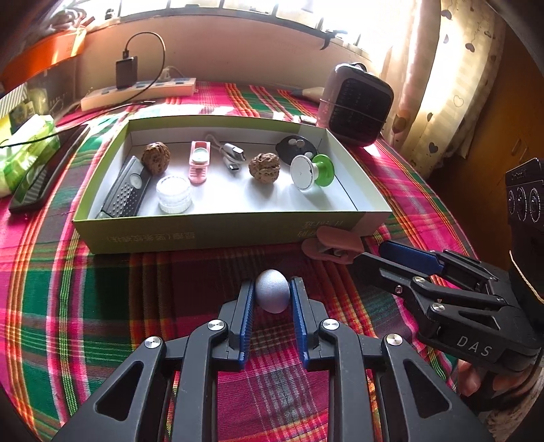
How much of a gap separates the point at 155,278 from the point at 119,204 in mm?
54

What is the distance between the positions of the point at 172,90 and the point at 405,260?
1.447 ft

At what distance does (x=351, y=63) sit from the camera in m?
0.462

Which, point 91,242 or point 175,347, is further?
point 91,242

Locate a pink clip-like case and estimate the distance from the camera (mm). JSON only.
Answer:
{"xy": [335, 245], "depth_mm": 137}

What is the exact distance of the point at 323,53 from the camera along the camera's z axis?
432 mm

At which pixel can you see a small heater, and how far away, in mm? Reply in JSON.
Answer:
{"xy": [357, 105], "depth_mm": 260}

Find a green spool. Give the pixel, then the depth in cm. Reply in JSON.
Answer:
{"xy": [311, 169], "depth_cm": 17.7}

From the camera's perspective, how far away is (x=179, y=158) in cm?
18.9

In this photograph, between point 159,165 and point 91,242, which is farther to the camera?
point 159,165

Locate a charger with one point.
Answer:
(126,72)

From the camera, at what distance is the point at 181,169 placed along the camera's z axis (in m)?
0.180

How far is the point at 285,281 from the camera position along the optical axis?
0.112 metres

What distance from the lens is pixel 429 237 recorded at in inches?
8.79

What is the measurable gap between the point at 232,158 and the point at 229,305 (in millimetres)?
146

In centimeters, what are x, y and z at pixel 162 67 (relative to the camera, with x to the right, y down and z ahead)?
(-20.8, -31.1, 26.6)

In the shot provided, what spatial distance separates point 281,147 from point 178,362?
0.219 meters

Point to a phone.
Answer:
[44,173]

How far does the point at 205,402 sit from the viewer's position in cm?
4.2

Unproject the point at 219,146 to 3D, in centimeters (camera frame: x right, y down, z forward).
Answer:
(-5.5, -9.0, 20.3)

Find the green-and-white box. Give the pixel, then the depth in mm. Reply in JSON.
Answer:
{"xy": [217, 233], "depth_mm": 125}

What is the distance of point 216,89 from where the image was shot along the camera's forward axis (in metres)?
0.378

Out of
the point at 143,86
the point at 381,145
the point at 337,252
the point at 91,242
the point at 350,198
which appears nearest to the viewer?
the point at 91,242
